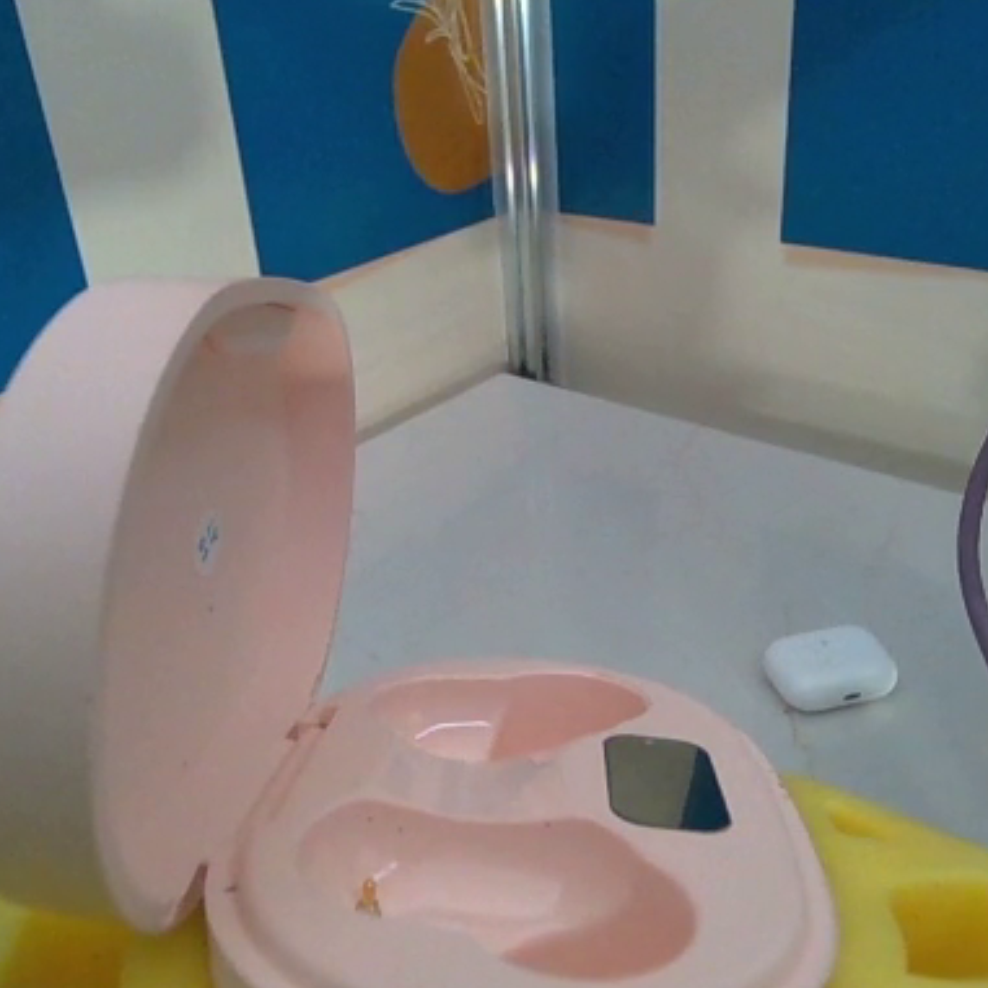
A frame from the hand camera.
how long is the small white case about 6.2 cm
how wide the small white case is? about 4.2 cm
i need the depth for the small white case about 49.3 cm
